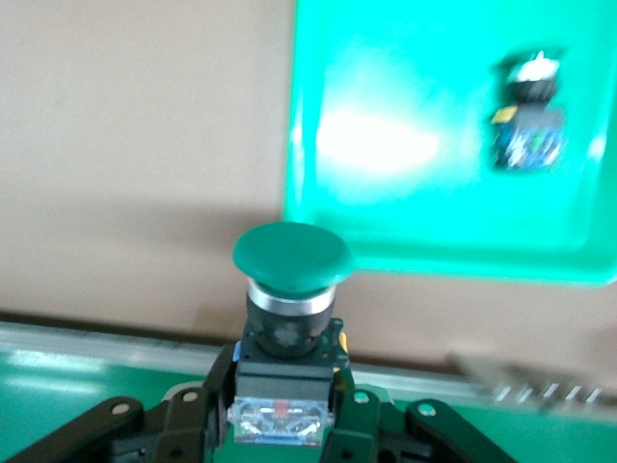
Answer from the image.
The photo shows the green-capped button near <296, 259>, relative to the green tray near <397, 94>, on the left.
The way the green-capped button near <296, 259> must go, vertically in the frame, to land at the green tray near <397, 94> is up.
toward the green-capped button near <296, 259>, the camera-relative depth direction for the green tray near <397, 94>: closer
